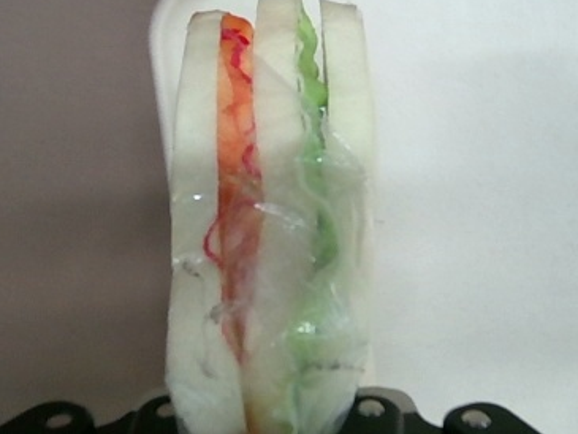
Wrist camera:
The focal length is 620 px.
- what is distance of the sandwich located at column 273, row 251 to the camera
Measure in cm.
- 13.2 centimeters.
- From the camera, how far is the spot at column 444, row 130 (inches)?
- 11.1 inches.
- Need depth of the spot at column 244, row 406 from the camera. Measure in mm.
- 118 millimeters.
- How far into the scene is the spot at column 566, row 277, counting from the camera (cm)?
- 29.1 centimeters.
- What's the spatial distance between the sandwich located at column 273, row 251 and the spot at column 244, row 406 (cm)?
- 3.2 centimeters.
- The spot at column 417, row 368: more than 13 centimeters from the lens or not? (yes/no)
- Yes.
